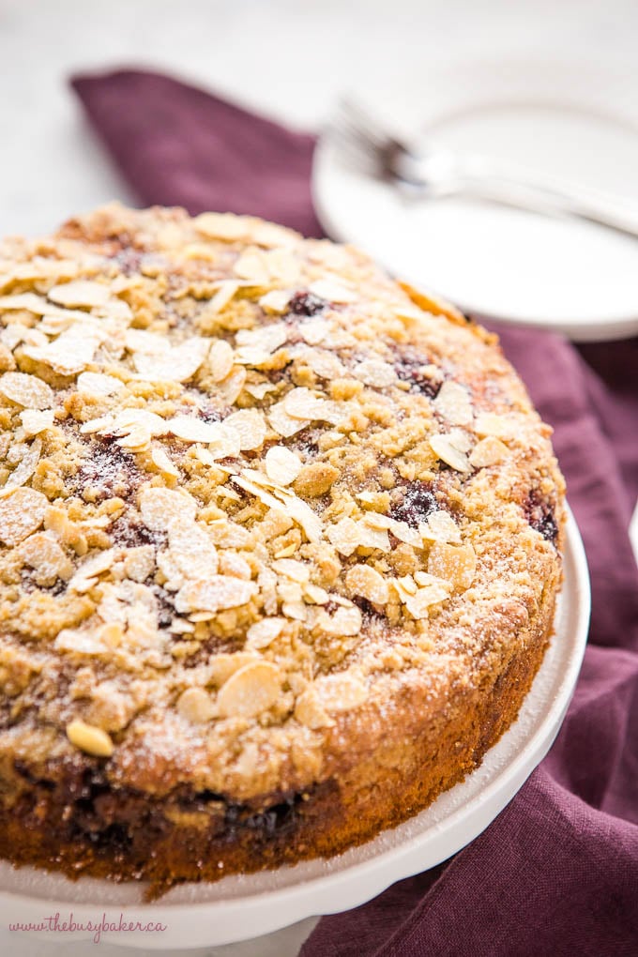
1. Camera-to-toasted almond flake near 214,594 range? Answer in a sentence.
The distance from the camera to the toasted almond flake near 214,594 is 346 mm.
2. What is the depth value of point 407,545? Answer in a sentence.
Looking through the camera, point 407,545 is about 366 mm away.
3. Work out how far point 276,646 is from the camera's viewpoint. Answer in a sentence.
The distance from the camera to point 276,646 is 343 mm.
